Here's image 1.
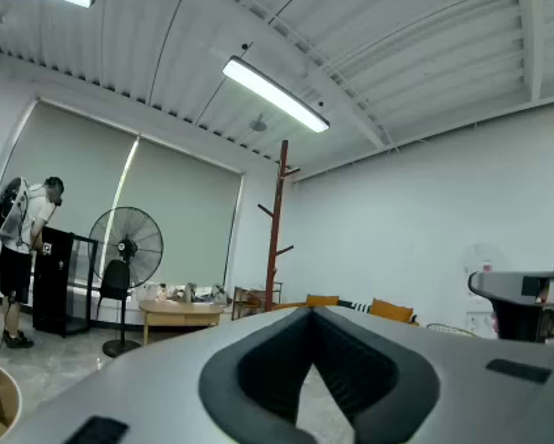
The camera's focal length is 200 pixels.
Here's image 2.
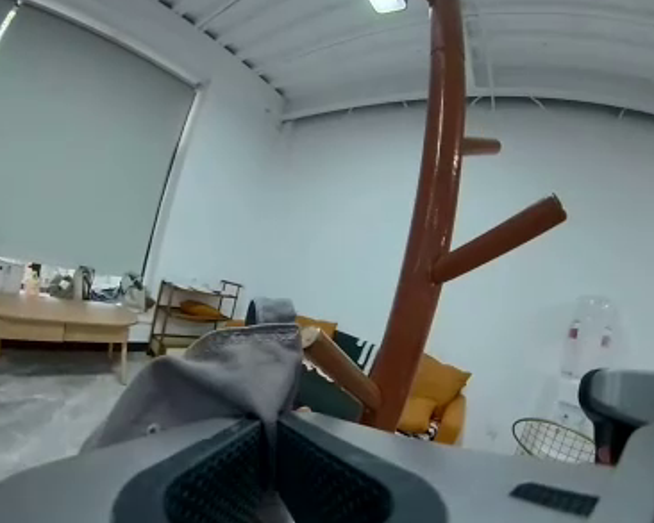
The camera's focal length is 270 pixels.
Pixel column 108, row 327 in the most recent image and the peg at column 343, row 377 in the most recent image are 1.72 meters apart.
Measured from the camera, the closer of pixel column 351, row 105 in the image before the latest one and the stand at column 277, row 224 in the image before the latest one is the stand at column 277, row 224 in the image before the latest one.
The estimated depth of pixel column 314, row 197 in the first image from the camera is 3.38 meters.
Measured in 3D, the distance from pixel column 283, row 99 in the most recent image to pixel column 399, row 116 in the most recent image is 1.33 meters.
